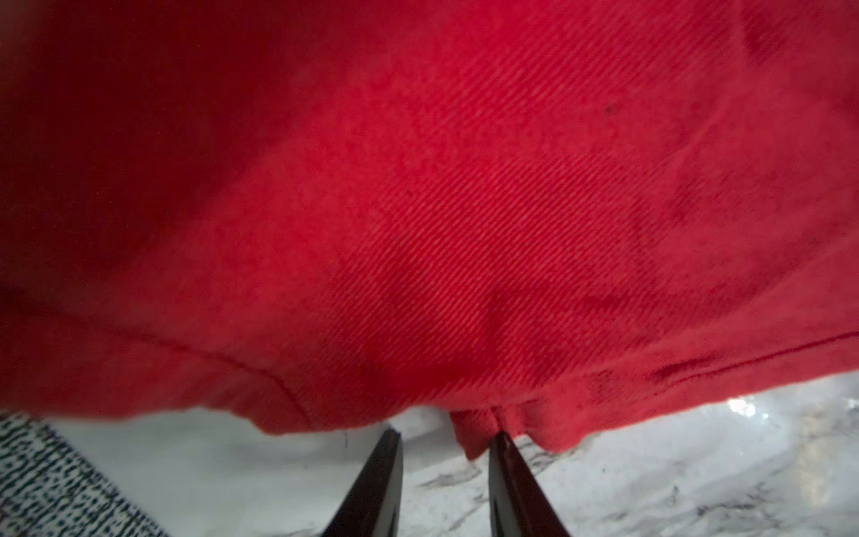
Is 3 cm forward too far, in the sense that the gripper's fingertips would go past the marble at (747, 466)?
yes
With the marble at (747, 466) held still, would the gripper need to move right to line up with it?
yes
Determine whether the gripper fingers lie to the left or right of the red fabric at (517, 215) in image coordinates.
left
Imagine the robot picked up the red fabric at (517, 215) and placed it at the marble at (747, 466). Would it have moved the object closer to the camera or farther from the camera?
farther
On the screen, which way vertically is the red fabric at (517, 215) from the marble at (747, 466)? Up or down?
up
